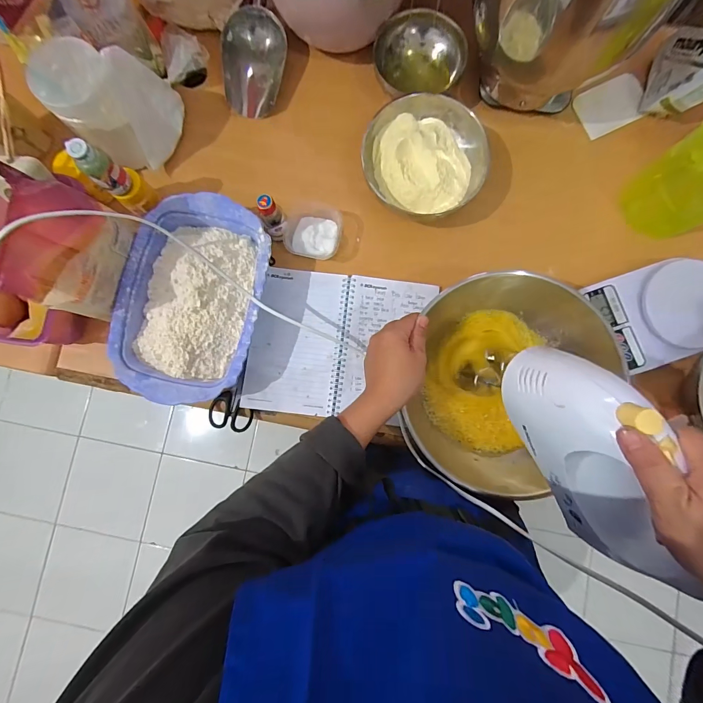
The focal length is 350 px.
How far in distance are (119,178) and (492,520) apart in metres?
0.594

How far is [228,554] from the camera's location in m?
0.268

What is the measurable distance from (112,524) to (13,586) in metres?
0.316

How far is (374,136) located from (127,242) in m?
0.364

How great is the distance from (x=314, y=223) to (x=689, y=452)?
477mm

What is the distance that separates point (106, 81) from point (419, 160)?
0.403 meters

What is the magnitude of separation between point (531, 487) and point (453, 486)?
0.104m

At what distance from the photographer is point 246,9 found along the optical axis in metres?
0.517

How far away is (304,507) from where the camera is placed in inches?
12.46

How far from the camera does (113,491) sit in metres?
1.327

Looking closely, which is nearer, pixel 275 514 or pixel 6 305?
pixel 275 514

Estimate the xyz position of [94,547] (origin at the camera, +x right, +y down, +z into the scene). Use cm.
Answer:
(-95.7, 72.9, 130.6)

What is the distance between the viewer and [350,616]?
18.3 centimetres

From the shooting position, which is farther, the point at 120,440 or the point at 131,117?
the point at 120,440

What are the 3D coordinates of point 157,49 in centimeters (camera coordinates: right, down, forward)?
(-28.3, -44.0, 51.3)

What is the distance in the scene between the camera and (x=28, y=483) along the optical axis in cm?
122.2

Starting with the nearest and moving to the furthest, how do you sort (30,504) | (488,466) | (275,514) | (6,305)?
(275,514) < (488,466) < (6,305) < (30,504)

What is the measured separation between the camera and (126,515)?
1363 mm

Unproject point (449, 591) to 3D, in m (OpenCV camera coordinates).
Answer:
(0.052, 0.127, 0.186)

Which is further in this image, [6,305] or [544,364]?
[6,305]

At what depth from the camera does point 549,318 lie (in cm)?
47.6

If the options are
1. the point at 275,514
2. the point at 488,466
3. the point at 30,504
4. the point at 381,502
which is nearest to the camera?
the point at 275,514

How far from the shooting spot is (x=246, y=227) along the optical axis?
0.473 m
